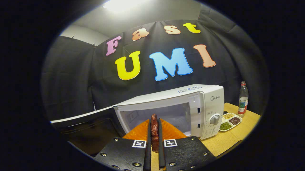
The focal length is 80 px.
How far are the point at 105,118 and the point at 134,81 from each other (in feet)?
1.792

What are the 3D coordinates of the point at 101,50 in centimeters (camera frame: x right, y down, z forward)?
(-80.1, -66.6, 83.4)

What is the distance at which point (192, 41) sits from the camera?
604mm

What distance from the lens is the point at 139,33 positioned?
2.396ft

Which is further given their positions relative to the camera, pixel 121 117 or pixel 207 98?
pixel 121 117

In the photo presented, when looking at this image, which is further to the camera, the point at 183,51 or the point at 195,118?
the point at 183,51

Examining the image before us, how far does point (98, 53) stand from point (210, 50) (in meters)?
1.456

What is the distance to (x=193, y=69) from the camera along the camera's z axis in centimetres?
59.7

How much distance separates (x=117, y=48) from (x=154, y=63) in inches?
22.76

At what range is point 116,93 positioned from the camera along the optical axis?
731 millimetres

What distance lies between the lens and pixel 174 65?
63.0cm

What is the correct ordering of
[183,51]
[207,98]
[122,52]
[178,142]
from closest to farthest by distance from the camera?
[178,142] → [207,98] → [183,51] → [122,52]

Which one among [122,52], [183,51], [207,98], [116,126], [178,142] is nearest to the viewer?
[178,142]

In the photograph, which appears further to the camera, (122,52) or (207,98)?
(122,52)

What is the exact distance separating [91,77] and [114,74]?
0.411 metres

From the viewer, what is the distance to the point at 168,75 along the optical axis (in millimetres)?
640

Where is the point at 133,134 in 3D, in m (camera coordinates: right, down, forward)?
(-0.029, 0.073, 0.089)

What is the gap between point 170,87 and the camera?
0.634 m

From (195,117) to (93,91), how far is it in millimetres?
1052

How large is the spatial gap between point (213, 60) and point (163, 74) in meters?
0.541

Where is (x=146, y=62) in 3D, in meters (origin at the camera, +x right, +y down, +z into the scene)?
(-0.074, -0.273, 0.681)

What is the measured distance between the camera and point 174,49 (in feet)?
2.083

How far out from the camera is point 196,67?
1.941 ft
